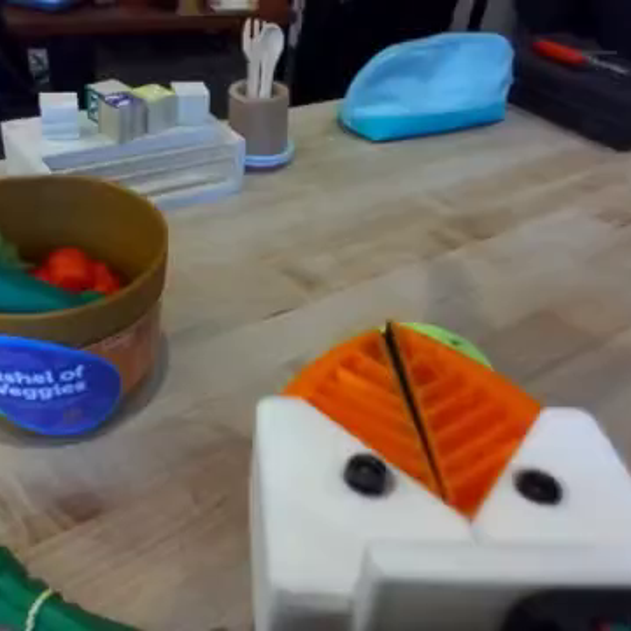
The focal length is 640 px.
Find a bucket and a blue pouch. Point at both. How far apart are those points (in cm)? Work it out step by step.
Bucket: at (46, 368), depth: about 30.6 cm
Blue pouch: at (428, 88), depth: about 70.4 cm
Difference across the image: about 41.7 cm
Depth difference = 70.4 - 30.6 = 39.8 cm
Total distance = sqrt(difference across the image^2 + depth difference^2) = sqrt(41.7^2 + 39.8^2) = 57.6 cm
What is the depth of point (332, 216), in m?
0.571
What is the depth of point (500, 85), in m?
0.741
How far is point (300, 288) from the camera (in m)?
0.482
